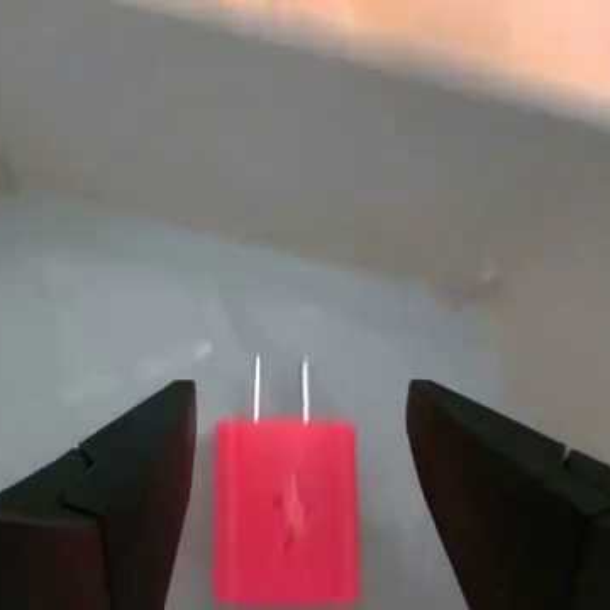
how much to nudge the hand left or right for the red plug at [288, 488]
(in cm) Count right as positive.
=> -0.2
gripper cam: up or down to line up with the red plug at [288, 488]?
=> down
